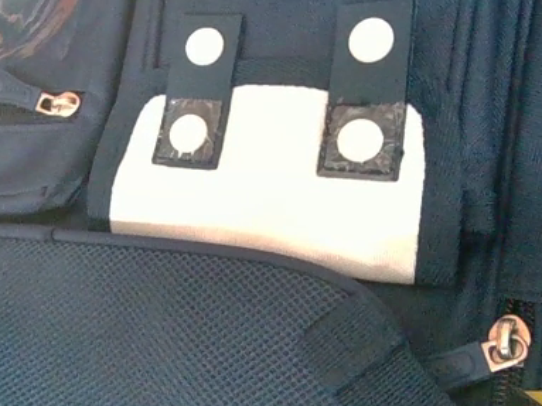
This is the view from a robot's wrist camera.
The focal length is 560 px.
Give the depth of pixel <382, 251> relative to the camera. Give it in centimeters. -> About 16.6 cm.
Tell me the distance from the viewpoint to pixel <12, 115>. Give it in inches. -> Depth: 8.7 in.
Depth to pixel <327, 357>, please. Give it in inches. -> The depth is 6.1 in.
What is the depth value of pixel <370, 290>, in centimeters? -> 16.9 cm or so.
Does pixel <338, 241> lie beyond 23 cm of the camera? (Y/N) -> N
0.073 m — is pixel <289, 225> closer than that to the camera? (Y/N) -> N
